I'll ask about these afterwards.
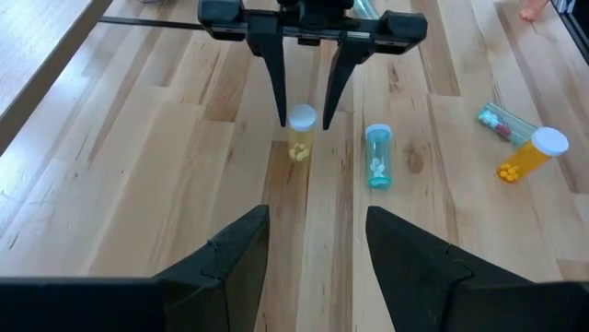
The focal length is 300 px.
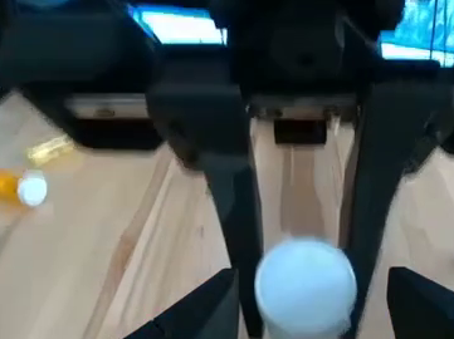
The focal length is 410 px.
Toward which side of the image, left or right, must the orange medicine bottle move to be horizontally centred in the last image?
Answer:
Right
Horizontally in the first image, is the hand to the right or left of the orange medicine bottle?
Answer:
Left
